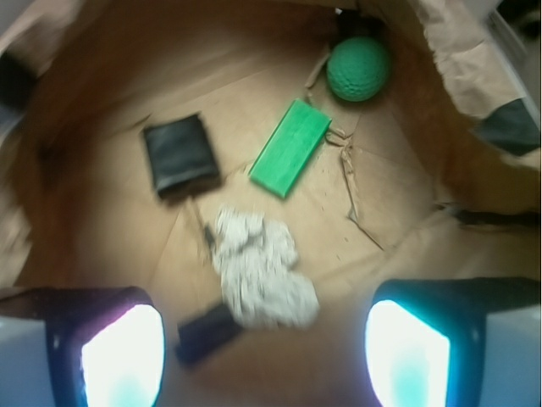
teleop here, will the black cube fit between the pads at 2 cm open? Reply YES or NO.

NO

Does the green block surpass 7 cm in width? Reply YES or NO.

NO

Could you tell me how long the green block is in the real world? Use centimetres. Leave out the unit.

6.5

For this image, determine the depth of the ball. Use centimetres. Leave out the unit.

17.4

